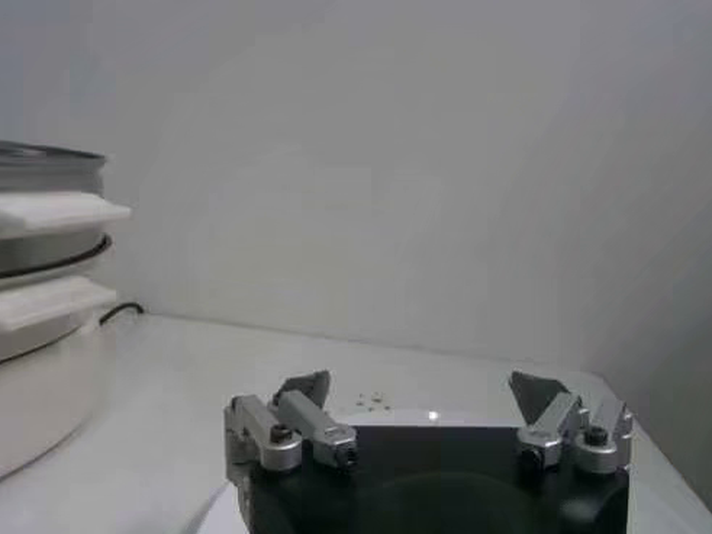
Operator: How much distance separates the camera from the surface at column 13, row 334?
Robot: 32.5cm.
Operator: Distance of the surface at column 150, row 354 from the lens?
Robot: 55.5cm.
Operator: Which is at less depth: the surface at column 9, row 507 or the surface at column 537, row 170?
Robot: The surface at column 9, row 507.
Operator: Figure out whether the surface at column 393, row 321 or the surface at column 58, row 366 is nearer the camera.
Robot: The surface at column 58, row 366.
Operator: Based on this photo, what's the distance between the surface at column 13, row 334 and the surface at column 537, row 170?
Robot: 50.8cm.
Operator: Please estimate how far the surface at column 9, row 507 lies from the surface at column 145, row 106.
Robot: 46.7cm.
Operator: What's the depth of the surface at column 145, row 106 in this frame?
Robot: 62.8cm.
